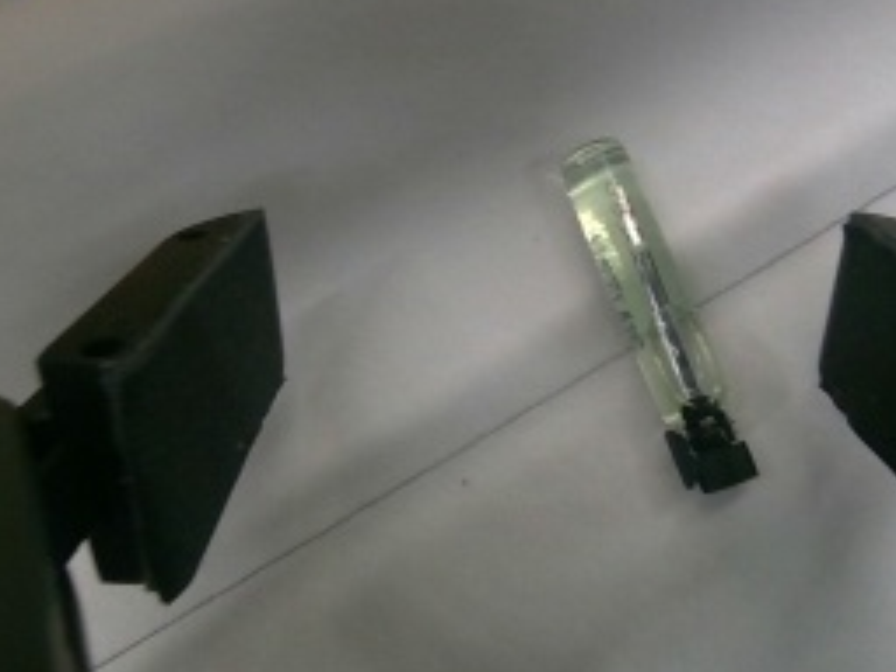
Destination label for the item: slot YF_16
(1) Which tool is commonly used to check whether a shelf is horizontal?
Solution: A spirit level
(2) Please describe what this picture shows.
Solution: The picture shows a small clear vial with a black cap lying on a pale surface crossed by a thin dark line, with the dark jaws of a gripper visible at the left and right edges.
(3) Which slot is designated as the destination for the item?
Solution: Slot YF_16
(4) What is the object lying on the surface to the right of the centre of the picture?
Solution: It is a small transparent vial containing a pale greenish liquid, with a black cap.
